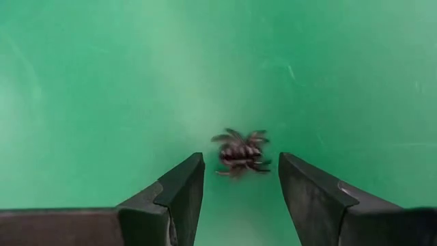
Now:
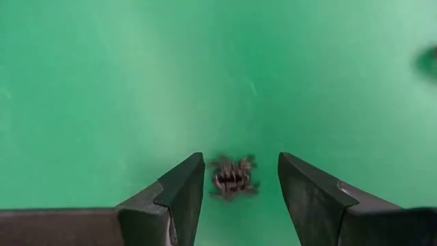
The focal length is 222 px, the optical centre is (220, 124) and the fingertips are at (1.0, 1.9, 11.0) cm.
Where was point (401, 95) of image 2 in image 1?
out of view
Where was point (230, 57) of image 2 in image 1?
[258, 33]
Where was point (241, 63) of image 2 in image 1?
[271, 41]
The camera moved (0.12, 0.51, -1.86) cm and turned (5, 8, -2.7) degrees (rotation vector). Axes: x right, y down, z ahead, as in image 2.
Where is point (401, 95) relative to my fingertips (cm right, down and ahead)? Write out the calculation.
Match in image 1: out of view, so can't triangulate
Estimated depth ≈ 13.4 cm
Right of the camera ≈ 11.1 cm
Down from the camera ≈ -1.8 cm
From the fingertips = (right, down, depth) - fingertips = (11.1, -1.8, 13.4) - (1.0, 1.9, 11.0) = (10.1, -3.7, 2.4) cm
If I closed now, would that point be between the fingertips? no
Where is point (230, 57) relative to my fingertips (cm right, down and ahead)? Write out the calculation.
Match in image 1: (258, 33)
Lens distortion: small
Corrected for the turn = (258, 33) rotated by (-5, -8, 2.7) degrees = (230, 57)
Shift in x = 230 - 230 = 0 px, too small to triangulate
Estimated depth ≈ 14.2 cm
Right of the camera = (x - centre x) × depth / focal length = (230 - 220) × 14.2 / 222 = 0.6 cm
Down from the camera = (y - centre y) × depth / focal length = (57 - 124) × 14.2 / 222 = -4.3 cm
From the fingertips = (right, down, depth) - fingertips = (0.6, -4.3, 14.2) - (1.0, 1.9, 11.0) = (-0.4, -6.2, 3.2) cm
If I closed now, would that point be between the fingertips? no
